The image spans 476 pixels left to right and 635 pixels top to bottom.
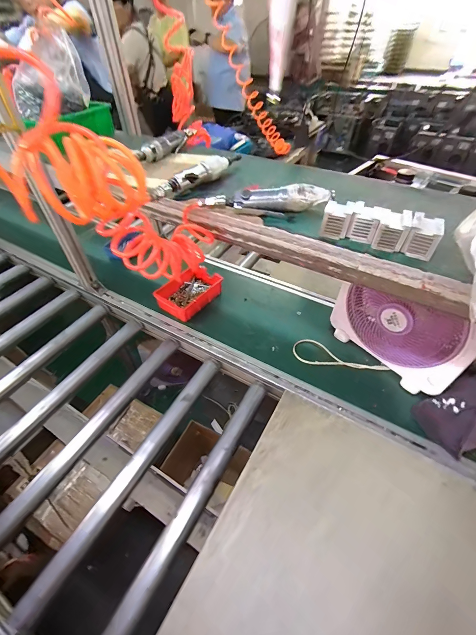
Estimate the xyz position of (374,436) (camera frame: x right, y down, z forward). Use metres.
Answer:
(0.303, 0.264, 0.628)

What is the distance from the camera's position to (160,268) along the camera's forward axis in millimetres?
512

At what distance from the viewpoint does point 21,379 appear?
757 millimetres

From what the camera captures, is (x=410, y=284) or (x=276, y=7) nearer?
(x=276, y=7)

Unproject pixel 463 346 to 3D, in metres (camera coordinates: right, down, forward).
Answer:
(0.458, 0.060, 0.576)

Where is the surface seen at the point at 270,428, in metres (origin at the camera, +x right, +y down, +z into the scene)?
(0.074, 0.254, 0.647)

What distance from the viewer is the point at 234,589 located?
46.7 cm

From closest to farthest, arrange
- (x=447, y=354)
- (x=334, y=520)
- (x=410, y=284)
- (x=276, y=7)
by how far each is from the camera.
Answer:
1. (x=276, y=7)
2. (x=410, y=284)
3. (x=334, y=520)
4. (x=447, y=354)

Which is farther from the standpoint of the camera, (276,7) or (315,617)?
(315,617)

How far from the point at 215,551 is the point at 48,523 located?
69.3 centimetres

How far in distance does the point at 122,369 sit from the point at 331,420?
951mm

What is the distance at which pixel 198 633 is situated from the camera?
0.434 m

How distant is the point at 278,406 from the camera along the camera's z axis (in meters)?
0.681

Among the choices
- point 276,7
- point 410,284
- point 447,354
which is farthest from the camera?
point 447,354

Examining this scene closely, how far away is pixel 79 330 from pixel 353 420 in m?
0.823

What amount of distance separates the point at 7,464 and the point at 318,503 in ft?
3.075

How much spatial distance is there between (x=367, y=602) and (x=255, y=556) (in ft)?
0.645

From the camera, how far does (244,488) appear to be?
1.864 ft

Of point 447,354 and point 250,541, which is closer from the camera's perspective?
point 250,541

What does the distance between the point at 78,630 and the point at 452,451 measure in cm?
97.0

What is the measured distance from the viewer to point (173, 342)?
0.829 metres

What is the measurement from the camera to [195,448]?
3.395ft

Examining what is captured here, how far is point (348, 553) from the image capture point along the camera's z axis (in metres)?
0.508
